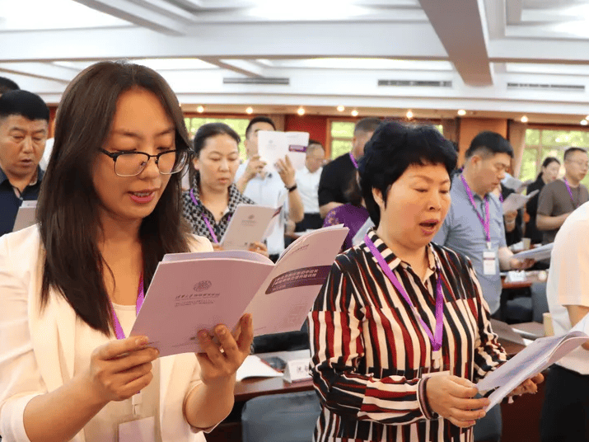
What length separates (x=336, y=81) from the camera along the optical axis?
12.9 metres

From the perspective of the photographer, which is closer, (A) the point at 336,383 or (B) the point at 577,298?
(A) the point at 336,383

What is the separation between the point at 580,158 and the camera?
7.58 metres

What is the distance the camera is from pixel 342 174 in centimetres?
459

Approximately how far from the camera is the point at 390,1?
7.31 meters

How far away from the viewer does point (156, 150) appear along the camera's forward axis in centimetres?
121

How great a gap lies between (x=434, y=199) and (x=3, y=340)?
1.01 meters

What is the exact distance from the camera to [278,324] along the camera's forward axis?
1.30 meters

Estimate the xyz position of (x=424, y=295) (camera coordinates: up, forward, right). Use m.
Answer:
(-0.19, 1.68, 0.33)

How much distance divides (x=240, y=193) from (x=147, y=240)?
248 centimetres

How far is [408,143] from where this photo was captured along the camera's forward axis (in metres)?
1.69

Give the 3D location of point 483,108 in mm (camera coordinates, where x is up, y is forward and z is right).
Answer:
(2172, 12943, 3645)

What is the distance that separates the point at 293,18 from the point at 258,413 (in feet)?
21.2

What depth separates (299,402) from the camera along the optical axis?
243cm

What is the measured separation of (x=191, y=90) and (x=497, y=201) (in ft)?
34.4

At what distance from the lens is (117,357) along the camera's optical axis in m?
1.02

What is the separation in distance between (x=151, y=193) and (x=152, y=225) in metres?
0.16

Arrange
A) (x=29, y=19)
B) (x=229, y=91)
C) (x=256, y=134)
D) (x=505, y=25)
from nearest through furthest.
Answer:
1. (x=256, y=134)
2. (x=505, y=25)
3. (x=29, y=19)
4. (x=229, y=91)

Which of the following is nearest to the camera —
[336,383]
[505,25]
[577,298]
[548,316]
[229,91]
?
[336,383]

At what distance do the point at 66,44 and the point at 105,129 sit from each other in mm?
8974

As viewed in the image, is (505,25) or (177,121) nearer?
(177,121)

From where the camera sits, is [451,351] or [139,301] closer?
[139,301]

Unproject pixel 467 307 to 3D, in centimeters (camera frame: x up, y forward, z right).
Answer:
(-22, 172, 44)
